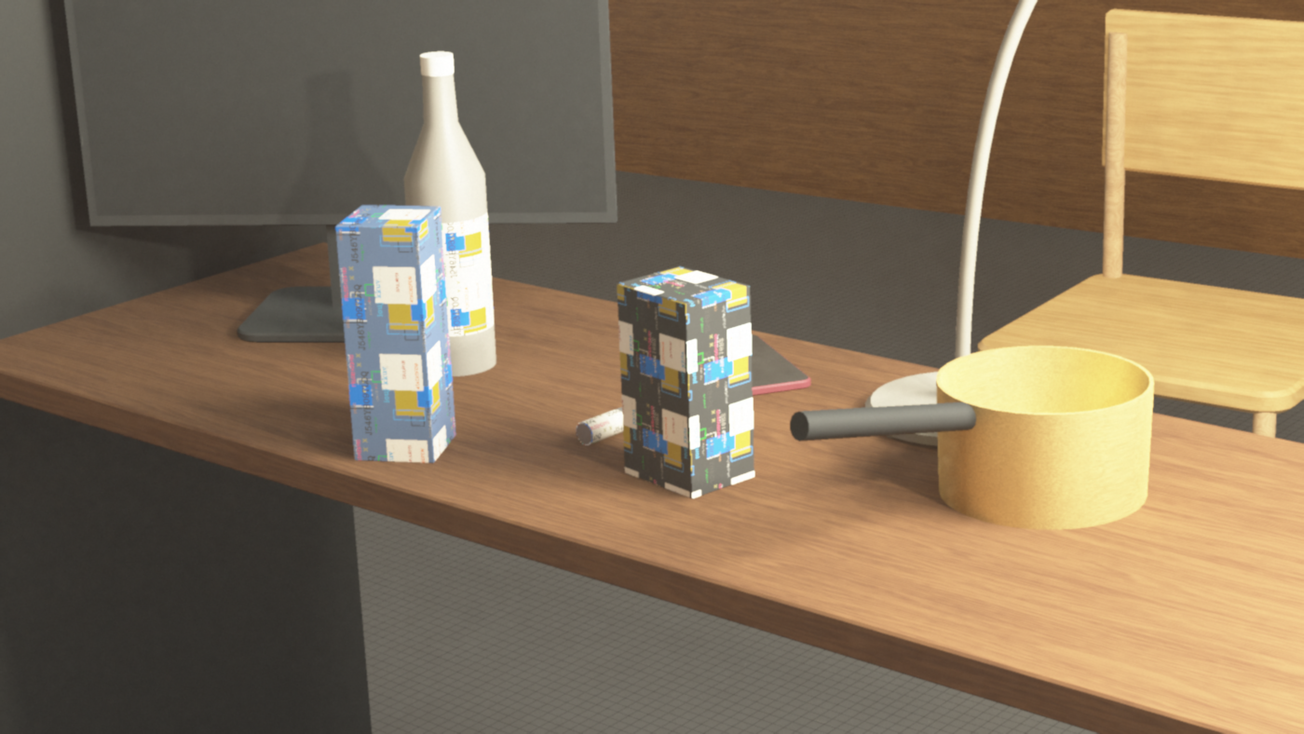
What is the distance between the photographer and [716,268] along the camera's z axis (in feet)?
17.027

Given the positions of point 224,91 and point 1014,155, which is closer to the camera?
point 224,91

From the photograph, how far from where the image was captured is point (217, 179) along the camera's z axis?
7.700ft

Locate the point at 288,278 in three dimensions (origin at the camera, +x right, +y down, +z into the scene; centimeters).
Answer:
(-40.1, -9.8, 253.7)

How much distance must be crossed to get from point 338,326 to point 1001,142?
336.2cm

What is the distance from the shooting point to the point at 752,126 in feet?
19.171

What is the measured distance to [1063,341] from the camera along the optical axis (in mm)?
3102

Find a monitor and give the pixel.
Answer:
(333, 116)

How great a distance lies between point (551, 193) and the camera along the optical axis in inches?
90.98

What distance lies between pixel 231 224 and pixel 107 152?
14.5cm

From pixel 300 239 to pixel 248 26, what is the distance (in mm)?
405

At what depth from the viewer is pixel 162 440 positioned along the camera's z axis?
6.923 ft

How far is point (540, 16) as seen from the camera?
2.255m

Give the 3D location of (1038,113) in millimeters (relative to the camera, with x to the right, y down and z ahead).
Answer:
(900, -592, 5368)

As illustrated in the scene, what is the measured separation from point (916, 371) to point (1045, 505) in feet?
1.312

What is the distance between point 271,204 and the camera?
7.706ft

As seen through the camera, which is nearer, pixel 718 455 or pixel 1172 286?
pixel 718 455

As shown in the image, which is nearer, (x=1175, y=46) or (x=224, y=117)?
(x=224, y=117)

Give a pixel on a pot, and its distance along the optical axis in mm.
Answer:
(1022, 447), 1758 mm
